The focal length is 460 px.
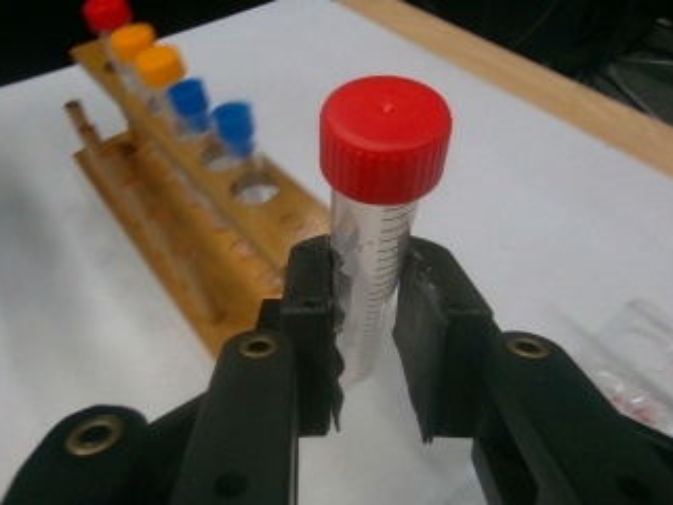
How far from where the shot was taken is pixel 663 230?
0.30 metres

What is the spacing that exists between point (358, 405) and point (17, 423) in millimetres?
170

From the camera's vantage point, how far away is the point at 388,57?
17.79 inches

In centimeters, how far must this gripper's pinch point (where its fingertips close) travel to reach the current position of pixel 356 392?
13.8

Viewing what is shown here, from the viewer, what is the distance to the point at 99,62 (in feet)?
0.93

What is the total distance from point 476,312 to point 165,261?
232 mm

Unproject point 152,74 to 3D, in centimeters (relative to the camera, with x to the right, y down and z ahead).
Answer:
(-8.3, -8.1, 20.3)

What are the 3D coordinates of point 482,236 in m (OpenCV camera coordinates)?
(0.095, -0.010, 0.302)

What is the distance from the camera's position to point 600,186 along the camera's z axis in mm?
332

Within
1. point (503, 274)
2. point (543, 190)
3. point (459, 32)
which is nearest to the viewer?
point (503, 274)

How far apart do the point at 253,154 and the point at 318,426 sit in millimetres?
141

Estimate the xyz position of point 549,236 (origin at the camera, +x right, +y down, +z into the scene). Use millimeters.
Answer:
(139, -10, 302)

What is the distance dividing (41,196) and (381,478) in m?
0.30

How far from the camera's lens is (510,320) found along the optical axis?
261 mm

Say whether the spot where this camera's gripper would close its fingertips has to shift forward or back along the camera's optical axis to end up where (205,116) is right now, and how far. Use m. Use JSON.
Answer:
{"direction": "forward", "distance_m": 0.088}

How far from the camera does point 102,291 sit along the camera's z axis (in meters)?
0.27

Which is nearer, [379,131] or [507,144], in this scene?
[379,131]

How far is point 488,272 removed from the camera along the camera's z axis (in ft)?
0.93

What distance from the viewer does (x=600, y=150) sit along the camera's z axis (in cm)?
35.8

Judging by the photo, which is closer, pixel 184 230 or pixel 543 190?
pixel 184 230

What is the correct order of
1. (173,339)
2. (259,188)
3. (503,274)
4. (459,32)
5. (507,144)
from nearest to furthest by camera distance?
1. (259,188)
2. (173,339)
3. (503,274)
4. (507,144)
5. (459,32)

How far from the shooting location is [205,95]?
0.20 metres

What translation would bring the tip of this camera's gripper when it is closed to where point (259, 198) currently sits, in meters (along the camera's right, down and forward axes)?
(-0.040, -0.031, 0.094)

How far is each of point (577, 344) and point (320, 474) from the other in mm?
154

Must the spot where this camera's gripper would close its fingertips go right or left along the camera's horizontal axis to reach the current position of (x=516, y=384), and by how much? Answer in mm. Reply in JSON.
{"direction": "right", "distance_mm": 19}

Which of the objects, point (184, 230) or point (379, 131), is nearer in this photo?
point (379, 131)

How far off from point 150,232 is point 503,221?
0.735 feet
